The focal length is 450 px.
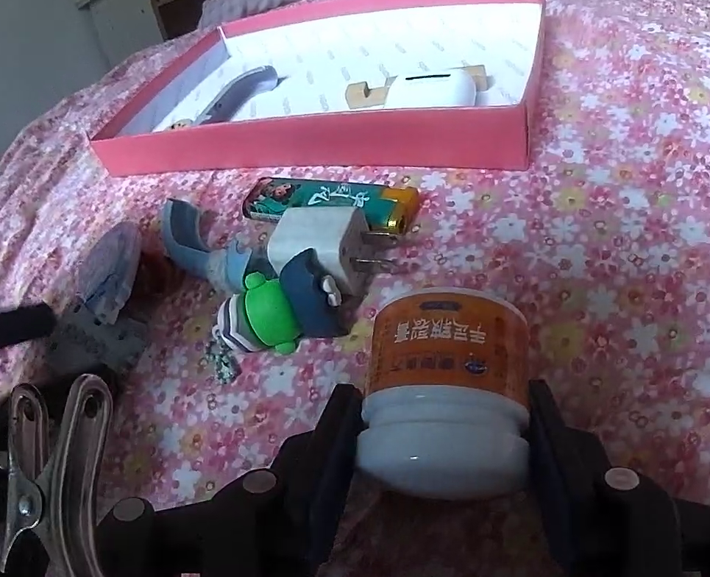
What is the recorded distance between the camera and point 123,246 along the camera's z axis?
18.5 centimetres

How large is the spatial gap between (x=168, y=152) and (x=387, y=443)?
222mm

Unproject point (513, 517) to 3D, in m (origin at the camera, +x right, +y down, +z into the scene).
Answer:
(0.037, 0.058, 0.098)

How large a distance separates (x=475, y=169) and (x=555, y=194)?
3.7 cm

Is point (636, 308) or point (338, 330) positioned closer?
point (636, 308)

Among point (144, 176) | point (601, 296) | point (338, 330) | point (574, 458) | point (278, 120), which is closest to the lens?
point (574, 458)

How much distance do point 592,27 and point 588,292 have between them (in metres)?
0.203

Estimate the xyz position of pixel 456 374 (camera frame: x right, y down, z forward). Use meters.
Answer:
(0.022, 0.019, 0.095)

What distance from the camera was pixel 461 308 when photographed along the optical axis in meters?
0.106

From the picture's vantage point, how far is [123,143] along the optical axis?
25.1 centimetres

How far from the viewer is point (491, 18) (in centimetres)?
26.6

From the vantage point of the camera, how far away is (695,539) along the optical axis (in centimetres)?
5.4

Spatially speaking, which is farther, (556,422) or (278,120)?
(278,120)

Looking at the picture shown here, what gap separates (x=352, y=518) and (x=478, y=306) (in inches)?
2.64

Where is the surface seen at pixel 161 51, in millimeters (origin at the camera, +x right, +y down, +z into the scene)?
(-312, -349, 577)

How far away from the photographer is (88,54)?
1.354m

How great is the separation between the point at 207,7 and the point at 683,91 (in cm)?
107.1

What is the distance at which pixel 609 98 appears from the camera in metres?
0.187

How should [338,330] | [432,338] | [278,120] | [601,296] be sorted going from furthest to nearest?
[278,120]
[338,330]
[601,296]
[432,338]

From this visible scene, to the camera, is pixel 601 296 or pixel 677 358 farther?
pixel 601 296

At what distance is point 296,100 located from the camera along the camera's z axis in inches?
10.47

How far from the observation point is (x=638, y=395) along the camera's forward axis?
0.105 m

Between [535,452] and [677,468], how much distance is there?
0.141ft
